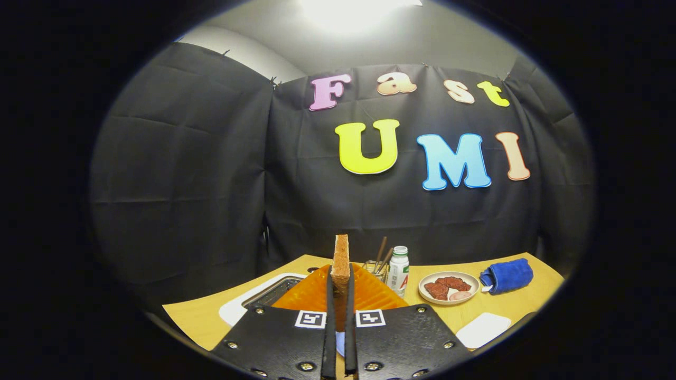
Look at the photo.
Need depth of the spot at pixel (x=274, y=122) from the camera.
=> 883 mm.
At which pixel can you see a small white bottle, and how far away, in mm?
=> (x=398, y=270), 378 mm
Let me know the depth of the spot at pixel (x=398, y=184).
=> 727 mm.
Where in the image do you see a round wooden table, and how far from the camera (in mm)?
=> Not in this picture.
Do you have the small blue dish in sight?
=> Nope.
